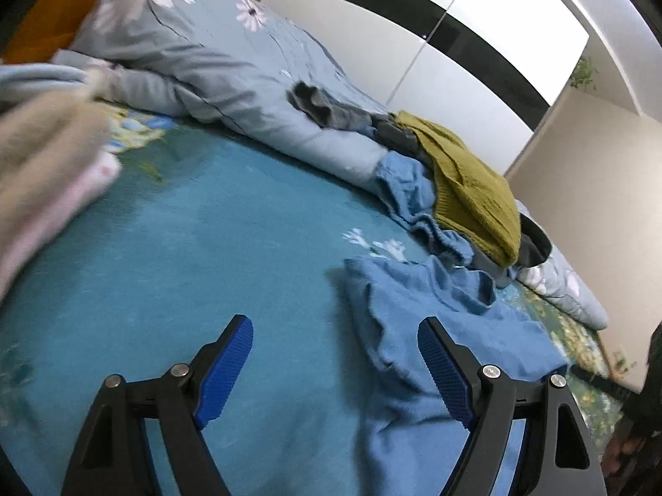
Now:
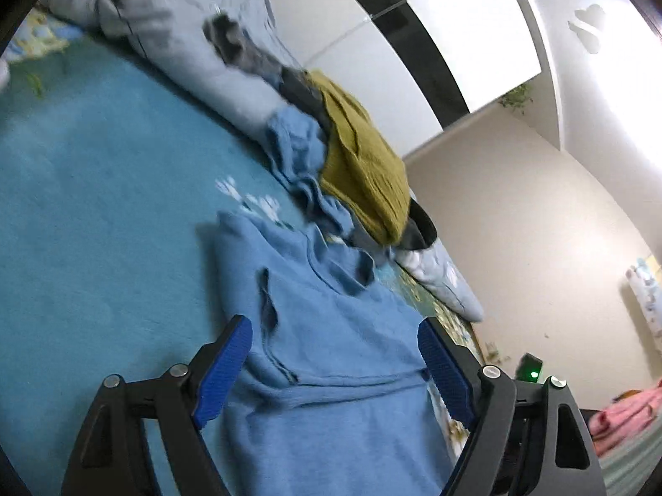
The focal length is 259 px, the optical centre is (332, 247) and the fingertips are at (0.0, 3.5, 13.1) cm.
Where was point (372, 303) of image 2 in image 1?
[492, 321]
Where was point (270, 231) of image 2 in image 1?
[391, 268]
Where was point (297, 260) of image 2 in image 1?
[421, 290]
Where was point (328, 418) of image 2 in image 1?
[458, 429]
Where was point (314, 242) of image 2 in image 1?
[435, 271]
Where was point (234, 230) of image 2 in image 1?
[360, 271]
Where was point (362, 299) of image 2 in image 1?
[484, 317]
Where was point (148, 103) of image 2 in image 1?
[263, 174]
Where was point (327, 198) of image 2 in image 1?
[445, 231]
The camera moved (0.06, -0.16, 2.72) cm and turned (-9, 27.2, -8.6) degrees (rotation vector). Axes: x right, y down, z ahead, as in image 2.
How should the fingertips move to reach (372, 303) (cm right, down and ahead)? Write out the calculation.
In image 1: (492, 321)
Lens distortion: too large to triangulate
Depth: about 31.4 cm
Right of the camera: about 5.0 cm
Down from the camera: about 7.0 cm
From the fingertips = (right, down, depth) - fingertips = (5.0, 7.0, 31.4) - (0.0, 3.5, 13.1) = (5.0, 3.5, 18.3) cm
Between the fingers? no
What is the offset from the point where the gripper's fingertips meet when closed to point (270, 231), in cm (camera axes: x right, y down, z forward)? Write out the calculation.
In image 1: (391, 268)
Lens distortion: small
Without the rotation = (391, 268) rotated by (9, -27.2, 8.6) degrees = (265, 226)
Disparity in x = 265 - 270 = -5 px, too small to triangulate
Depth: about 21.7 cm
Right of the camera = (x - centre x) * depth / focal length = (270 - 332) * 21.7 / 259 = -5.2 cm
Down from the camera = (y - centre y) * depth / focal length = (231 - 247) * 21.7 / 259 = -1.3 cm
From the fingertips = (right, down, depth) - fingertips = (-5.2, -1.3, 21.7) - (0.0, 3.5, 13.1) = (-5.2, -4.8, 8.6) cm
Between the fingers? no
